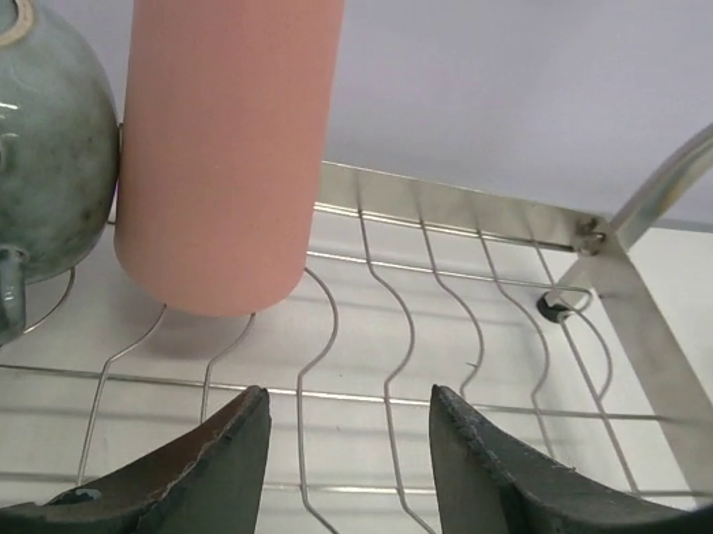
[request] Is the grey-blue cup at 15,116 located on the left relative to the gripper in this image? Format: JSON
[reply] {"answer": true}
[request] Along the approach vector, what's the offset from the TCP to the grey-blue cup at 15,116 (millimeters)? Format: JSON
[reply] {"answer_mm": 69}
